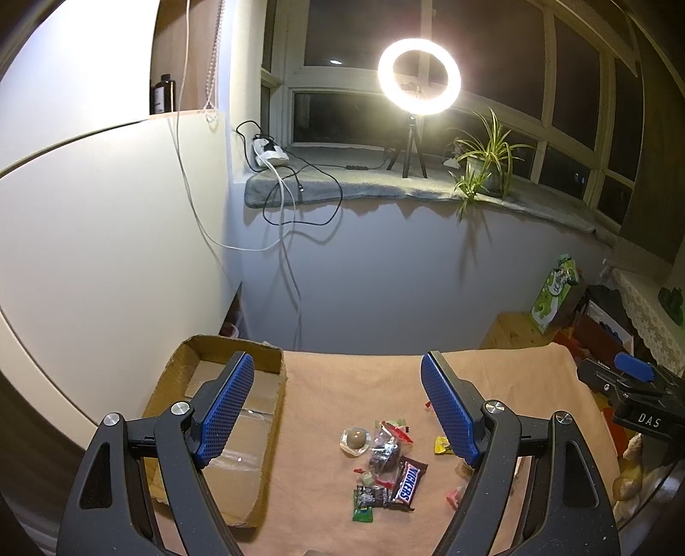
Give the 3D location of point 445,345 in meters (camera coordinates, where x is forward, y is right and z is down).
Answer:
(0.996, 0.442, 0.246)

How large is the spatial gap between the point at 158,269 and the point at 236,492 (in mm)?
356

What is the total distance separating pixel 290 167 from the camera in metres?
0.706

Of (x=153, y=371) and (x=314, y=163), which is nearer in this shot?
(x=153, y=371)

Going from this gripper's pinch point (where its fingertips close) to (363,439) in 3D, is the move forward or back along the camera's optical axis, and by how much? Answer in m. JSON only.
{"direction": "forward", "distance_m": 0.179}

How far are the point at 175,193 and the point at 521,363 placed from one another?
28.76 inches

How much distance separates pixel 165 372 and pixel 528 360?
2.144ft

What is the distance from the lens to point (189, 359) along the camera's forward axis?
0.369 metres

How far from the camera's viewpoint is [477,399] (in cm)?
7.8

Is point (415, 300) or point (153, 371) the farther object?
point (415, 300)

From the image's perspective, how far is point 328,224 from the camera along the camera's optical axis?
70.8 cm

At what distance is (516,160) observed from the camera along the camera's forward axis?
1.216 meters

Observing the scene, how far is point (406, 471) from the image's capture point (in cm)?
26.4

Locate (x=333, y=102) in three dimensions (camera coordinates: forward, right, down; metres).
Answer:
(1.123, -0.024, -0.954)

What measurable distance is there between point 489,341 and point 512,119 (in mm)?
1265

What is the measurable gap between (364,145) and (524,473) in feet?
4.808

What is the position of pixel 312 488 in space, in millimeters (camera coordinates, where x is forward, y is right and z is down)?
(256, -32, 253)

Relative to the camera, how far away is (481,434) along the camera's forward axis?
64 millimetres

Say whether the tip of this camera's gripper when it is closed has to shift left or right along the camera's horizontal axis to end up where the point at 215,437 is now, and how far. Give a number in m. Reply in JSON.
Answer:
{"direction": "left", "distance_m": 0.040}

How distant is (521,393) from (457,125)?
1369mm

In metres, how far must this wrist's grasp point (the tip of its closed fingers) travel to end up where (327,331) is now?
0.820

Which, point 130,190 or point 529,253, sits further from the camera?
point 529,253

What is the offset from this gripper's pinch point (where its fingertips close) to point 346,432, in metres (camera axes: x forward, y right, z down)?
(0.193, 0.013, 0.169)

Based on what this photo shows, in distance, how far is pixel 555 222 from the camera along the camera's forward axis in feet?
2.176

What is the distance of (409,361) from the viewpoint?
43.1 cm

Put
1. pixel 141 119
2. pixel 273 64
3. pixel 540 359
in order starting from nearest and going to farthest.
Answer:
pixel 141 119, pixel 540 359, pixel 273 64

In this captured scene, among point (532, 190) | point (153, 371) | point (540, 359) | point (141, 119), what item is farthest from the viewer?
point (532, 190)
